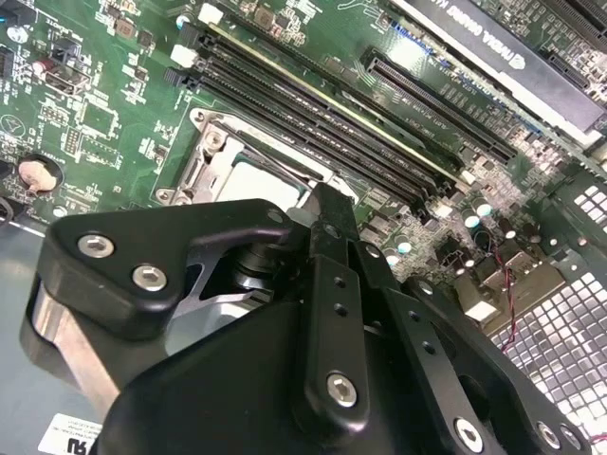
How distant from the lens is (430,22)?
0.104 m

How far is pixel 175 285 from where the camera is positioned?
0.074 m

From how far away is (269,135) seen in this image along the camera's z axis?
19.9cm

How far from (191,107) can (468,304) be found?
201mm

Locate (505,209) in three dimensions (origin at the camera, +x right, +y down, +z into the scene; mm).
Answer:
(121, -9, 222)

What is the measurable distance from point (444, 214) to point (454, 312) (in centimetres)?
10.0

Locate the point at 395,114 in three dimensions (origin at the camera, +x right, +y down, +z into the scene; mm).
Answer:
(48, -56, 191)

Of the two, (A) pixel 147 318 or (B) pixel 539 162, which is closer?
(A) pixel 147 318

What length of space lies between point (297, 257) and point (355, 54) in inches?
4.32

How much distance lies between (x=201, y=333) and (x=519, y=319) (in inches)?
7.84

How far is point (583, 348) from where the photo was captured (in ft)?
0.601

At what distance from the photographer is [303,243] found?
122 millimetres

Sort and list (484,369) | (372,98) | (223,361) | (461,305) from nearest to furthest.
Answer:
(223,361)
(484,369)
(372,98)
(461,305)

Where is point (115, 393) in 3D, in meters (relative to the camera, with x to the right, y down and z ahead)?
(-0.031, 0.028, 0.062)

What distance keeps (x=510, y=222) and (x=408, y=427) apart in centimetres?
19.2

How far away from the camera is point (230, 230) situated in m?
0.099

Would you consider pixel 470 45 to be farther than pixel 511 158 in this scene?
No

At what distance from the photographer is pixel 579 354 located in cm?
18.4

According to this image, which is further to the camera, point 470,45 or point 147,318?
point 470,45

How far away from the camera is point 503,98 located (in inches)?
4.44

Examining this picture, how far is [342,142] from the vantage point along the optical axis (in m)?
0.196

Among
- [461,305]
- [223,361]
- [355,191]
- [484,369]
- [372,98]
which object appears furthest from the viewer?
[461,305]
